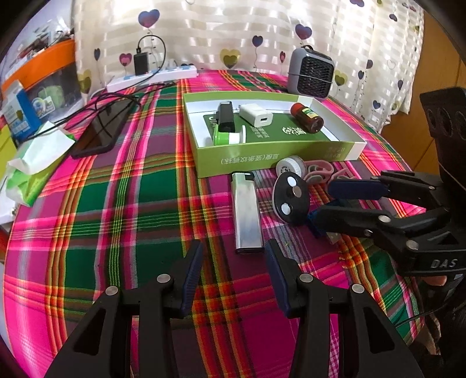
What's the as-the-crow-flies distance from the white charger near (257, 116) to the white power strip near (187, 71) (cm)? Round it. 31cm
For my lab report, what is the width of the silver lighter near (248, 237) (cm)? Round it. 2cm
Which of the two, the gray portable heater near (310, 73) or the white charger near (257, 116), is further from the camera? the gray portable heater
